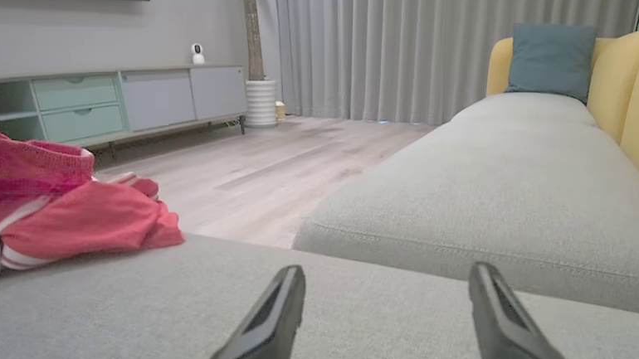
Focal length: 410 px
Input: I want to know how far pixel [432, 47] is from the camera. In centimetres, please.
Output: 356.0 cm.
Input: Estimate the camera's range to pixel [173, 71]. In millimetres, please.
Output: 2718 mm.
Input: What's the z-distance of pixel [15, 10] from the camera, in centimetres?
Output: 230.7 cm.
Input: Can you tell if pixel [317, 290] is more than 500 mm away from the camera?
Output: No.
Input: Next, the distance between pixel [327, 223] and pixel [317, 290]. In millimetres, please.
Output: 267 mm.
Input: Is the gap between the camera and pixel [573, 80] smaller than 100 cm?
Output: No.
